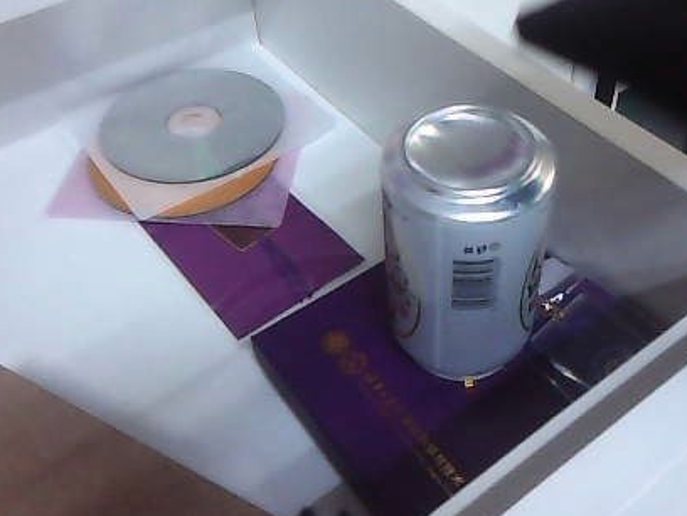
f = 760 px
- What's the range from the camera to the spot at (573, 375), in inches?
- ~13.0 in.
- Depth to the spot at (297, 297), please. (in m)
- ~0.413 m.
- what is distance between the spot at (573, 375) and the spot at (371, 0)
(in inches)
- ~9.1 in.
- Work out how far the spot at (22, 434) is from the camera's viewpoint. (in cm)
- ~33.5 cm.
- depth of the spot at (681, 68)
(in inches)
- ~8.4 in.
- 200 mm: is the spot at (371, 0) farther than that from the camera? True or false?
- True.
